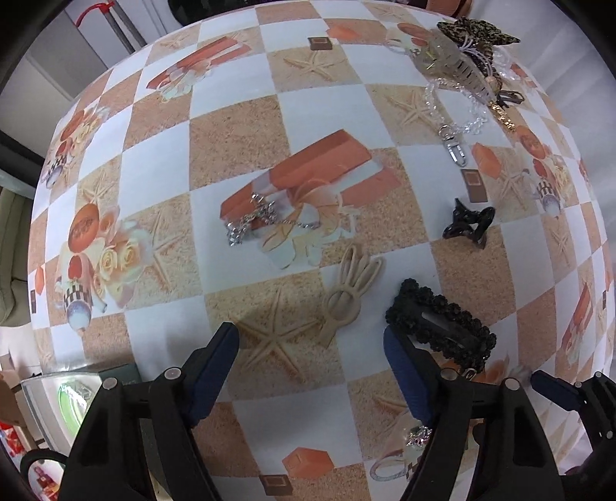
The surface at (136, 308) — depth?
12cm
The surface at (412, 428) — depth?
11cm
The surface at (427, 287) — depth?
12cm
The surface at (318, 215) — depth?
13cm
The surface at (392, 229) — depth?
13cm
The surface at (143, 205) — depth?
13cm
